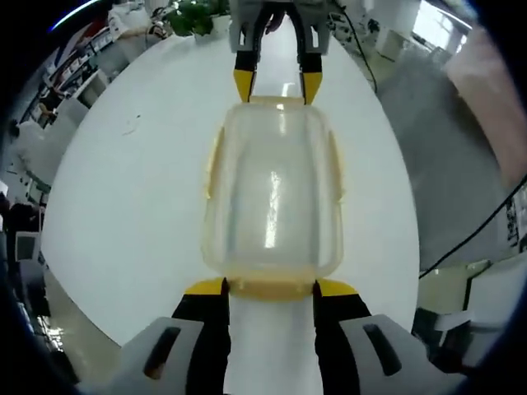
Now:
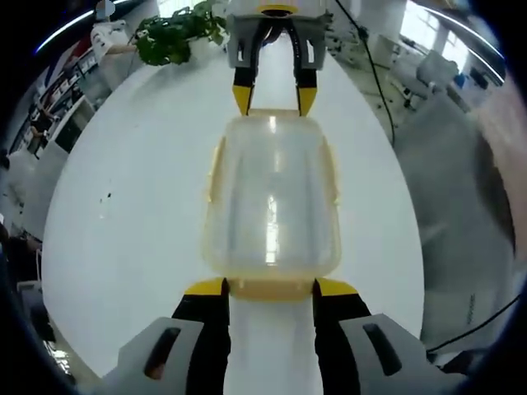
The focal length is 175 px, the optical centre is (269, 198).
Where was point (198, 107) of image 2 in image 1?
[220, 62]
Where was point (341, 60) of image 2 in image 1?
[350, 49]
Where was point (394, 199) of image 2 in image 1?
[373, 120]
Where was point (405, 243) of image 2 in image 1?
[386, 149]
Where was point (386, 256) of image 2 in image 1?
[369, 152]
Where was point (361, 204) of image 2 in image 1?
[344, 117]
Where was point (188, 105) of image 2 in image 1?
[212, 62]
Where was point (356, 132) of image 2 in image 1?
[343, 81]
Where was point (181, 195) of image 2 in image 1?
[206, 107]
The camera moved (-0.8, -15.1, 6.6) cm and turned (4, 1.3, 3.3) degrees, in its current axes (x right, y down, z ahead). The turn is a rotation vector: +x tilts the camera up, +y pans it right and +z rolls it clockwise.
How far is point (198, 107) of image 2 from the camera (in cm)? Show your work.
In image 1: (220, 62)
Lens distortion: too large to triangulate
Depth ≈ 34.5 cm
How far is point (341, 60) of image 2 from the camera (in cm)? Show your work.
In image 1: (350, 49)
Lens distortion: too large to triangulate
Depth ≈ 207.5 cm
